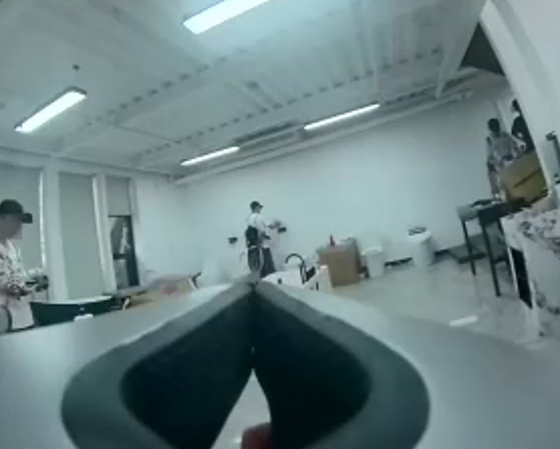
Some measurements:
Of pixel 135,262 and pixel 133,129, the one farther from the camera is pixel 135,262.
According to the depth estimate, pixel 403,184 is 4.81 meters from the camera.
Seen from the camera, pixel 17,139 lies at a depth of 3.09 meters.
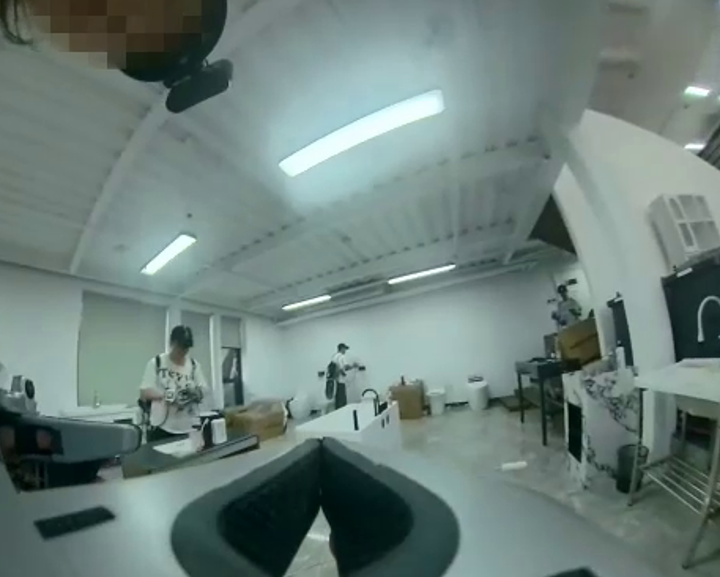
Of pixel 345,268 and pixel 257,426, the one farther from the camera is pixel 345,268.
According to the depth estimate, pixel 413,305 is 4.81 meters from the camera.
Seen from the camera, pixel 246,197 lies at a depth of 2.18 meters.
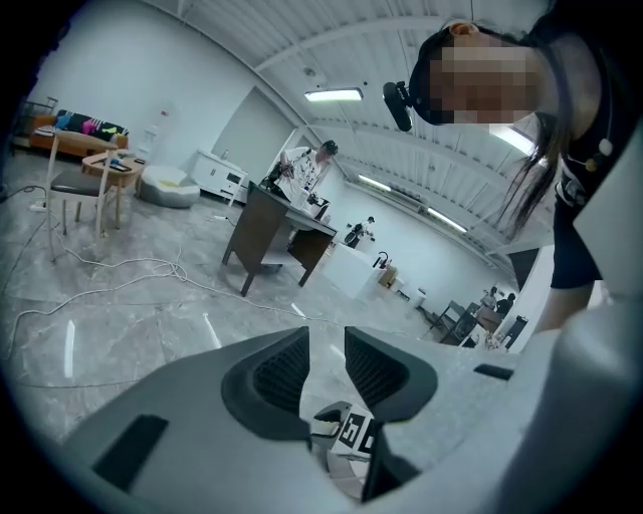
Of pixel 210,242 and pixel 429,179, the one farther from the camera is pixel 429,179.
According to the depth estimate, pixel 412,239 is 4.32 meters from the camera.
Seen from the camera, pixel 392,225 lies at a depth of 4.62 meters.
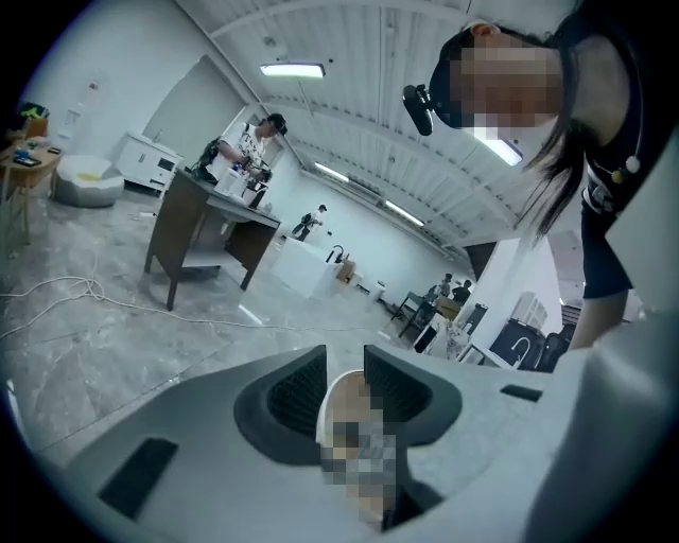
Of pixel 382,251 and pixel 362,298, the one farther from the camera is pixel 382,251.
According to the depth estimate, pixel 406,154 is 2.37 meters from the camera.
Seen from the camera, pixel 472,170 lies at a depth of 1.75 meters.
